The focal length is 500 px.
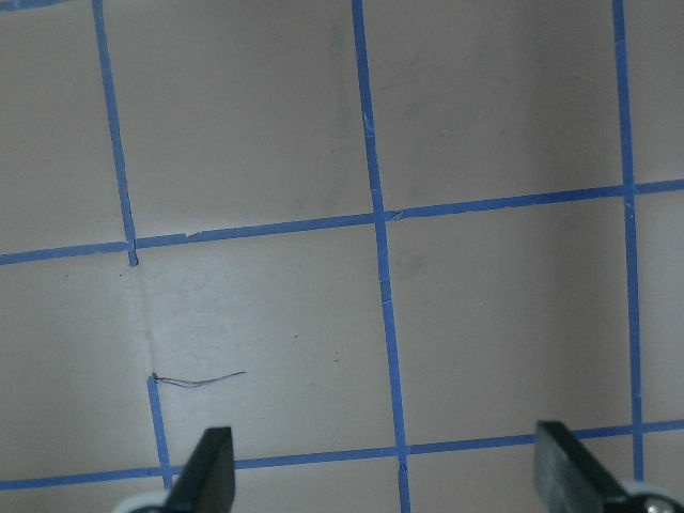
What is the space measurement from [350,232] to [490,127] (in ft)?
0.540

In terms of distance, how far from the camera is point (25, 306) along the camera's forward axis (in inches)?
19.66

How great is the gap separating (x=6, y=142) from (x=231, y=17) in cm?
25.0

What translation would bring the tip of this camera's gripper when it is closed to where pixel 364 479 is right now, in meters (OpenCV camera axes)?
(0.010, 0.172, 0.352)

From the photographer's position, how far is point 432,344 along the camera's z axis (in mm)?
494

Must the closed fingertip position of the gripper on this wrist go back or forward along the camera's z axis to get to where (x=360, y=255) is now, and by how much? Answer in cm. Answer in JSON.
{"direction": "forward", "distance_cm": 32.5}

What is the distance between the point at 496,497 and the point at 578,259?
25.7 cm

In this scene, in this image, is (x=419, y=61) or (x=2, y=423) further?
(x=2, y=423)

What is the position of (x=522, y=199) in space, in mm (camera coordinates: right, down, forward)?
(170, -55, 474)

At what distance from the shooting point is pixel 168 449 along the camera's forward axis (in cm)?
51.3

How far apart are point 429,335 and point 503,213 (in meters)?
0.139

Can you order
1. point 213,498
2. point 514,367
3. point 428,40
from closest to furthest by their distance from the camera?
point 213,498, point 428,40, point 514,367

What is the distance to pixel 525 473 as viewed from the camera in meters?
0.507

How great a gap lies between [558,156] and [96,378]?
1.660ft

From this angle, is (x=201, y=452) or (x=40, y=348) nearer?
(x=201, y=452)

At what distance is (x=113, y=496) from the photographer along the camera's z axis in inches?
20.52

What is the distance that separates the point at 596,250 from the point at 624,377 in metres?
0.132

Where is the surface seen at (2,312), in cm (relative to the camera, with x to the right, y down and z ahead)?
(-34.6, 5.7, 50.1)

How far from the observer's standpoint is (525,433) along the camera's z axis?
1.647 feet

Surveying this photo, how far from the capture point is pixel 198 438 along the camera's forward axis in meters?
0.511

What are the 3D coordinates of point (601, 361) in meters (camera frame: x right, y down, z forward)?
(0.254, 0.104, 0.491)

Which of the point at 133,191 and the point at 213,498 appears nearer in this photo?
the point at 213,498

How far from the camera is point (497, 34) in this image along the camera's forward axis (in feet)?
1.500

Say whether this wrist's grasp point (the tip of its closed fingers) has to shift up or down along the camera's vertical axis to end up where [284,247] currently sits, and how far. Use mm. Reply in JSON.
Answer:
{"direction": "up", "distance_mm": 67}

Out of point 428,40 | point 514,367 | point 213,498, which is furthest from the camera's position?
point 514,367

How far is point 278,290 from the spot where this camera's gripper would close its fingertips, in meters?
0.341

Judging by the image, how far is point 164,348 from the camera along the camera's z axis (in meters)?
0.501
